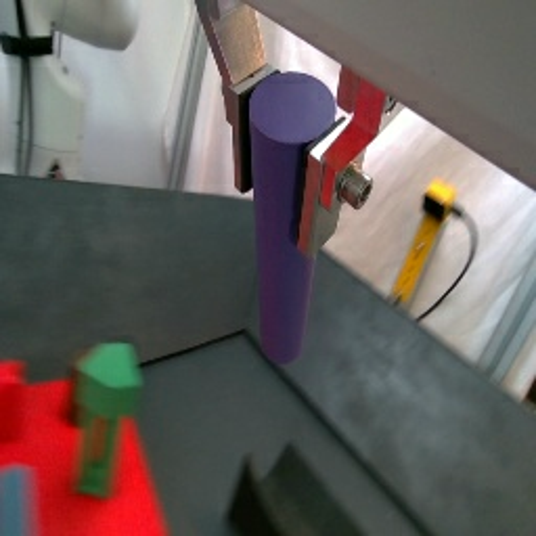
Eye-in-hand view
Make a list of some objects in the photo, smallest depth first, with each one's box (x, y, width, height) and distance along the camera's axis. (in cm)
- green plastic block: [75, 343, 67, 76]; 24.7 cm
- red board: [0, 381, 168, 155]; 30.2 cm
- yellow device: [392, 178, 64, 128]; 56.1 cm

